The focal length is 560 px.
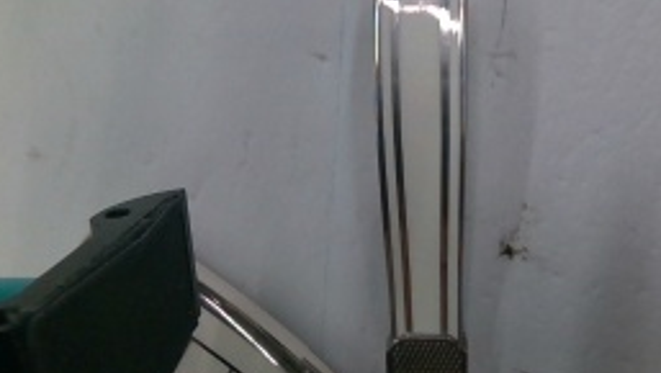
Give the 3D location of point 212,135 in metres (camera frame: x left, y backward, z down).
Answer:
(0.025, -0.126, -0.011)

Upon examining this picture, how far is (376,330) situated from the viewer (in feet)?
0.387

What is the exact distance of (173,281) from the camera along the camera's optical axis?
0.277ft

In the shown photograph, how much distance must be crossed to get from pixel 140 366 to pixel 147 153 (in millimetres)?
63

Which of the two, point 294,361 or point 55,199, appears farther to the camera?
point 55,199

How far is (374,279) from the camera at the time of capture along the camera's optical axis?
0.118 metres

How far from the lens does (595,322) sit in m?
0.108

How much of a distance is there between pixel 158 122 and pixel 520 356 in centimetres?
9.3

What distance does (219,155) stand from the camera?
4.96 inches

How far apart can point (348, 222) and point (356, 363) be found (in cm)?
3.0

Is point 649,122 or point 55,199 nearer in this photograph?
point 649,122

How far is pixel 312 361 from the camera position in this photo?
0.384ft

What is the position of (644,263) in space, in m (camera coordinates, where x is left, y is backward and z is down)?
(-0.064, -0.106, 0.016)

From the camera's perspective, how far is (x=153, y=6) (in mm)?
130

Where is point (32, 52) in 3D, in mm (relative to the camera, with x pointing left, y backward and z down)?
(67, -136, -31)

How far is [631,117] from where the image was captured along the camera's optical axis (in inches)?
4.21

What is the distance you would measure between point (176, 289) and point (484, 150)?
0.065 meters

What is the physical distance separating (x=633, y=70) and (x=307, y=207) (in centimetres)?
7.4

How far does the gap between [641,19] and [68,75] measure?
0.126 meters

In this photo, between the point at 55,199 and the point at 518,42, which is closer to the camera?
the point at 518,42

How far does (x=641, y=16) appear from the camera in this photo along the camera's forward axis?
0.350ft
